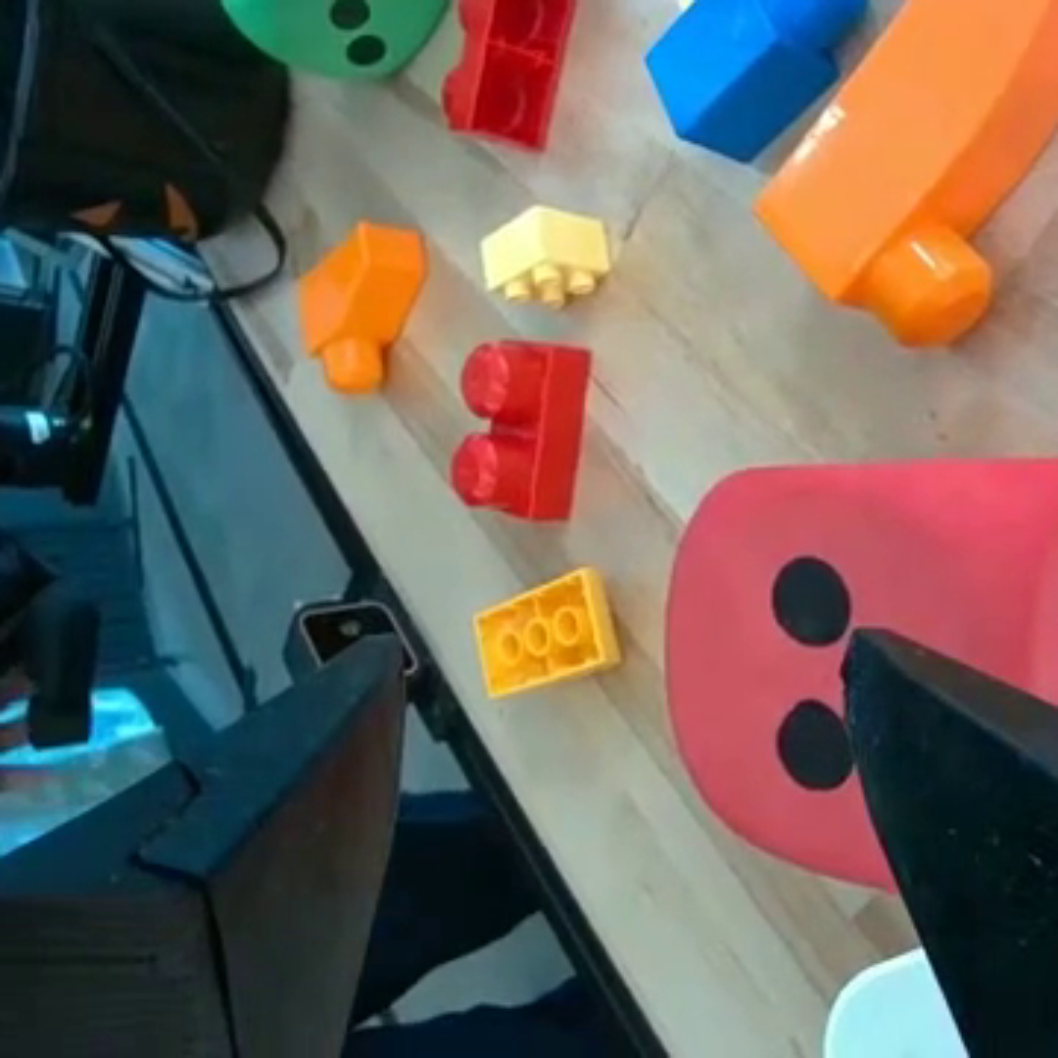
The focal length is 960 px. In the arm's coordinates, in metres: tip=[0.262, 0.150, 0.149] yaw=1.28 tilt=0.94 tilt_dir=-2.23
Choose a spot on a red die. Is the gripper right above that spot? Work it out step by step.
Red die: at (959, 574)
Spot straight below the gripper: (1023, 614)
Gap right in the image ≈ -0.008 m
Gap up in the image ≈ 0.006 m
Image right, in the arm's axes = (cos(yaw), sin(yaw)) = (cos(1.28), sin(1.28)) = (0.287, 0.958)
Image up, in the arm's axes = (-sin(yaw), cos(yaw)) = (-0.958, 0.287)
Move = gap right * image right + gap up * image up = -0.008 * (0.287, 0.958) + 0.006 * (-0.958, 0.287) = (-0.008, -0.006) m
New position = tip + move = (0.262, 0.150) + (-0.008, -0.006) = (0.254, 0.144) m
Distance to move = sqrt((-0.008)^2 + (-0.006)^2) = 0.010 m
Lined up (within 0.02 m)? 0.010 < 0.02, so yes
